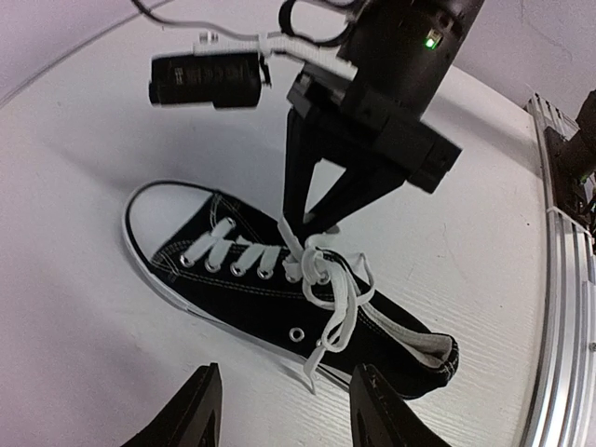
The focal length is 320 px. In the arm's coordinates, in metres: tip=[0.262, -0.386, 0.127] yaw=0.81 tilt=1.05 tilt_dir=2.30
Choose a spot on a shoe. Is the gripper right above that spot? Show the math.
Shoe: pixel (230, 265)
Going straight down, the gripper lands at: (266, 394)
Gap right in the image ≈ -0.027 m
Gap up in the image ≈ 0.074 m
Image right, in the arm's axes = (cos(yaw), sin(yaw)) = (cos(0.81), sin(0.81)) = (0.689, 0.724)
Image up, in the arm's axes = (-sin(yaw), cos(yaw)) = (-0.724, 0.689)
Move = gap right × image right + gap up × image up = -0.027 × (0.689, 0.724) + 0.074 × (-0.724, 0.689) = (-0.072, 0.031) m
Target = tip + move = (0.262, -0.386) + (-0.072, 0.031) = (0.190, -0.355) m
Distance to move = √((-0.072)² + 0.031²) = 0.078 m
Lined up (within 0.02 m)? 0.078 ≥ 0.02, so no
